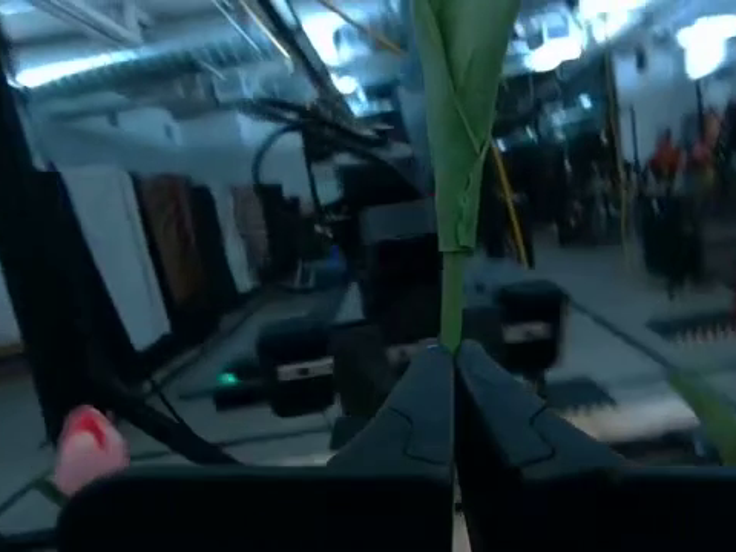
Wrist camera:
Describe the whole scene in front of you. My gripper's dark fingers are closed around a green stem with a leaf wrapped around it, and a pink flower bud is visible at the lower left. Behind it is a dim indoor space with dark machinery, cables and bright ceiling lights. The background is blurry, with tall panels or hangings along the left side.
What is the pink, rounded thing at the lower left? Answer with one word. Flower
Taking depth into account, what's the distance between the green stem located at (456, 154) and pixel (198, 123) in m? 5.07
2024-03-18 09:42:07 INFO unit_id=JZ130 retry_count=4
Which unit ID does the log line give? The unit ID in the log line is JZ130.
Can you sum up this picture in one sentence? My dark gripper is pinching a green plant stem in a dim, blurry workshop-like room with equipment in the background.
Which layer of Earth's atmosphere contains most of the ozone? The stratosphere
